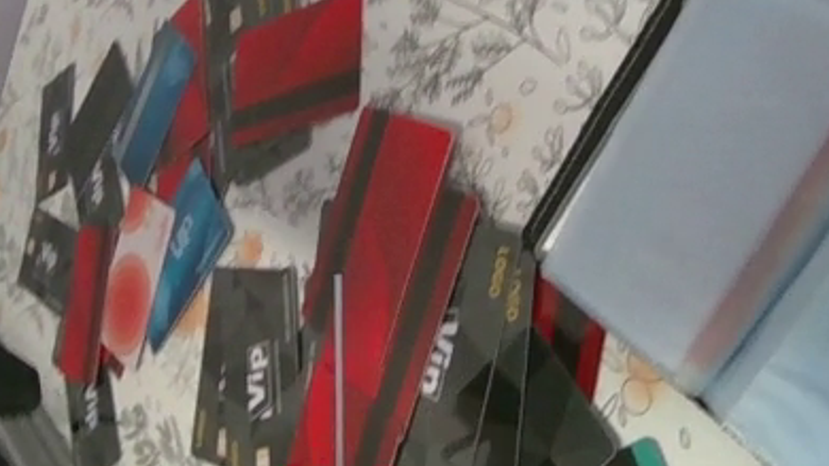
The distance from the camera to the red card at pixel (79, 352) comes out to 51.7 centimetres.
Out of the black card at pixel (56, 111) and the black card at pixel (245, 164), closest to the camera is the black card at pixel (245, 164).
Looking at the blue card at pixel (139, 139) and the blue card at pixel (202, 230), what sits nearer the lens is the blue card at pixel (202, 230).
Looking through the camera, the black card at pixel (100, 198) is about 53.0 centimetres away.
